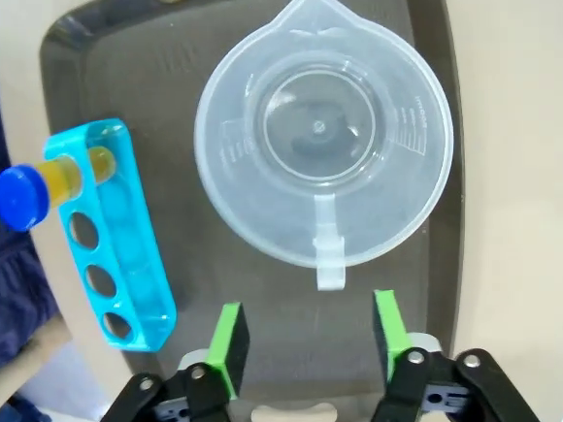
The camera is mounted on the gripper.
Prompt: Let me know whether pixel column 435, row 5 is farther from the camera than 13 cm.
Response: Yes.

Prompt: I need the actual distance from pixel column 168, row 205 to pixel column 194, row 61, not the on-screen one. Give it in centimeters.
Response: Approximately 10.8 cm.

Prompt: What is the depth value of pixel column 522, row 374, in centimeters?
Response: Approximately 28.7 cm.

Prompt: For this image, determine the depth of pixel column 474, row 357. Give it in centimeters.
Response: Approximately 8.9 cm.

